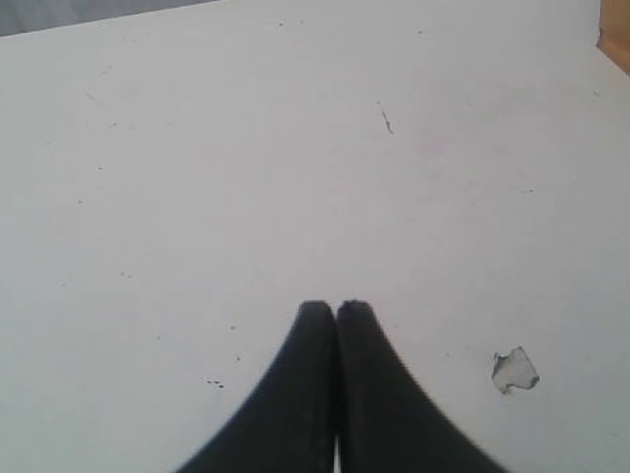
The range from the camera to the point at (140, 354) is 13.1 inches.
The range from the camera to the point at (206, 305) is 13.8 inches.
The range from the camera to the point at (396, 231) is 14.7 inches.
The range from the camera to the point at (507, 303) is 12.9 inches.
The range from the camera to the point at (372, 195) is 15.7 inches.
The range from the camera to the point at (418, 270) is 13.7 inches.
